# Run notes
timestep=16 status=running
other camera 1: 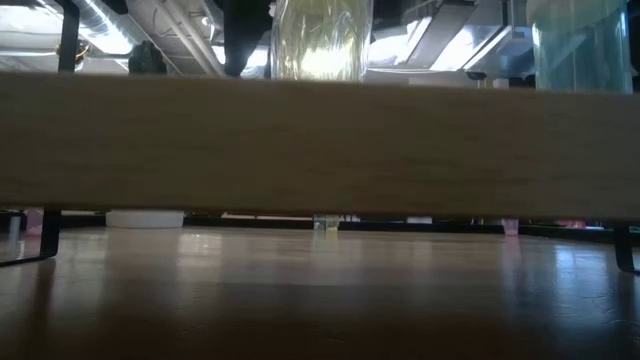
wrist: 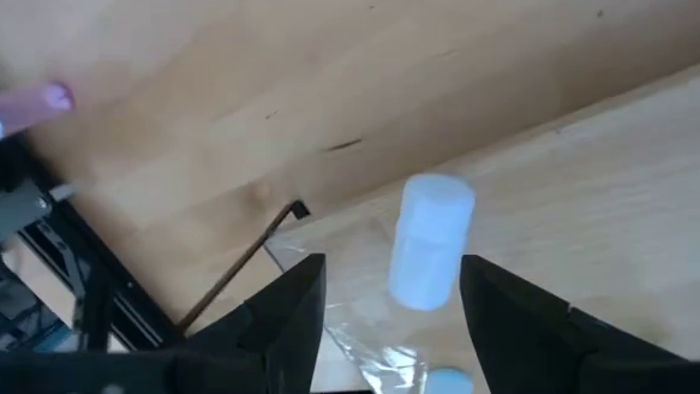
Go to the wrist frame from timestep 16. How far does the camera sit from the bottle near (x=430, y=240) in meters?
0.175 metres

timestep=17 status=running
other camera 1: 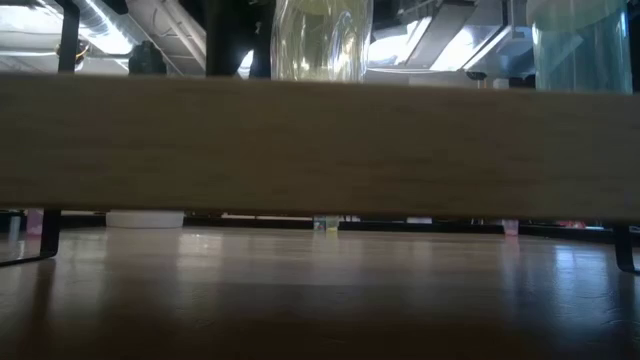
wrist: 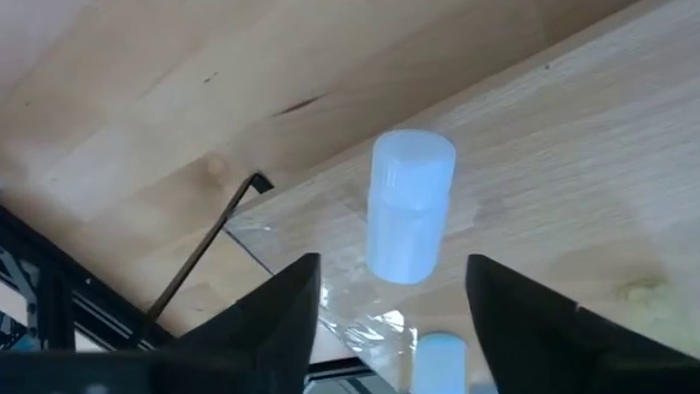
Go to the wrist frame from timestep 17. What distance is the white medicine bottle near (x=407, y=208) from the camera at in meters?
0.153 metres

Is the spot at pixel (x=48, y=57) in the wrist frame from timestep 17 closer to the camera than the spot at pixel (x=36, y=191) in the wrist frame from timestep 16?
yes

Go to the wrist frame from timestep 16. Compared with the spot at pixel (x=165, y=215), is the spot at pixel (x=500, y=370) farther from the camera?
no

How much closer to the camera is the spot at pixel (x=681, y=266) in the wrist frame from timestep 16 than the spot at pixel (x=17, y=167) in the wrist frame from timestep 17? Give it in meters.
0.127 metres

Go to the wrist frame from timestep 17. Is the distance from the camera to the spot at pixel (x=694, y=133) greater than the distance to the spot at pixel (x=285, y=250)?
no

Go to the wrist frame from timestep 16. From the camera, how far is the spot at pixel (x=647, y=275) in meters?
0.177 metres

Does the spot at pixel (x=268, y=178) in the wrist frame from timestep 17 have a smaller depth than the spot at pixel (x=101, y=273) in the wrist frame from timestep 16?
yes

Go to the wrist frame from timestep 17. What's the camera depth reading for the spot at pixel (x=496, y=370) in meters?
0.085 metres

